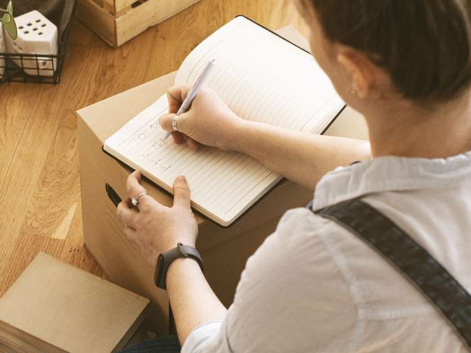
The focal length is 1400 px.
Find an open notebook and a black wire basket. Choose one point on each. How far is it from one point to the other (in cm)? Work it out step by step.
Open notebook: at (251, 97), depth: about 176.3 cm
Black wire basket: at (18, 59), depth: about 227.3 cm
Difference in the image plane: about 36.3 cm
Depth difference = 227.3 - 176.3 = 51.0 cm
Total distance = sqrt(difference in the image plane^2 + depth difference^2) = sqrt(36.3^2 + 51.0^2) = 62.6 cm
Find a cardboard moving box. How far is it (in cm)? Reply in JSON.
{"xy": [210, 235], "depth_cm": 173.7}
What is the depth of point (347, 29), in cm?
133.2
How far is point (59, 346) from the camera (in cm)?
184.6
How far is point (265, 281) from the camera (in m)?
1.389
